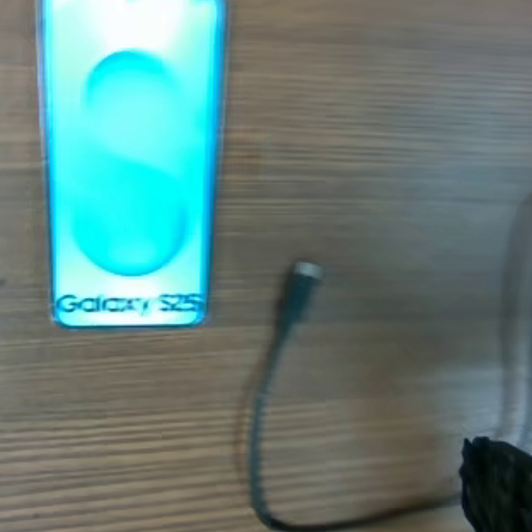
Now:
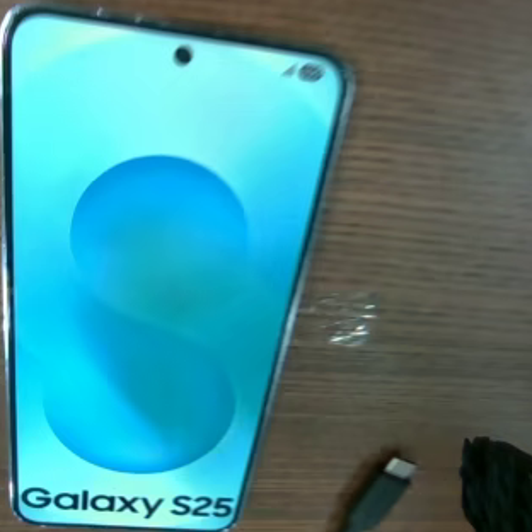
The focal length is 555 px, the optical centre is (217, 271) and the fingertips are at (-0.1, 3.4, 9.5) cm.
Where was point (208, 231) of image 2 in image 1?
[159, 97]
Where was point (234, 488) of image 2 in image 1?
[197, 284]
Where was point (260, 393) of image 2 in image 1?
[203, 207]
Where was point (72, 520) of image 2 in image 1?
[93, 322]
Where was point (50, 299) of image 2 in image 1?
[72, 146]
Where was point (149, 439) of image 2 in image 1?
[139, 247]
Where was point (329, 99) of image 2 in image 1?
[218, 11]
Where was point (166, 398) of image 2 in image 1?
[146, 213]
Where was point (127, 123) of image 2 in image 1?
[109, 32]
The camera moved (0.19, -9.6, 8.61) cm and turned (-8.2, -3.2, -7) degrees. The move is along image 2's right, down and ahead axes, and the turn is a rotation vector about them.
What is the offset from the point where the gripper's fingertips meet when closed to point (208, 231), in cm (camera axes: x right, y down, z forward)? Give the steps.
In image 1: (159, 97)
Lens distortion: small
With the camera's turn undone = (159, 97) rotated by (8.2, 3.2, 7) degrees = (216, 2)
Shift in y = 2 - 231 = -229 px
Pixels from centre = 2 - 271 = -269 px
Depth = (focal length × move down - pixels from centre × move ahead) / shift = (555 × (-9.6) - (-269) × 8.61) / (-229) = (-5328 - (-2316.09)) / (-229) = -3011.91 / (-229) = 13.2 cm
Right of the camera = (x - centre x) × depth / focal length = (208 - 217) × 13.2 / 555 = -0.2 cm
Down from the camera = (y - centre y) × depth / focal length = (231 - 271) × 13.2 / 555 = -1.0 cm
From the fingertips = (right, down, depth) - fingertips = (-0.2, -1.0, 13.2) - (-0.1, 3.4, 9.5) = (-0.1, -4.4, 3.7) cm
Between the fingers? no
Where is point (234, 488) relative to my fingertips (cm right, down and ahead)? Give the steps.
In image 1: (197, 284)
Lens distortion: small
With the camera's turn undone = (197, 284) rotated by (8.2, 3.2, 7) degrees = (231, 204)
Shift in y = 204 - 488 = -284 px
Pixels from centre = 204 - 271 = -67 px
Depth = (focal length × move down - pixels from centre × move ahead) / shift = (555 × (-9.6) - (-67) × 8.61) / (-284) = (-5328 - (-576.87)) / (-284) = -4751.13 / (-284) = 16.7 cm
Right of the camera = (x - centre x) × depth / focal length = (234 - 217) × 16.7 / 555 = 0.5 cm
Down from the camera = (y - centre y) × depth / focal length = (488 - 271) × 16.7 / 555 = 6.5 cm
From the fingertips = (right, down, depth) - fingertips = (0.5, 6.5, 16.7) - (-0.1, 3.4, 9.5) = (0.6, 3.1, 7.2) cm
Between the fingers? no
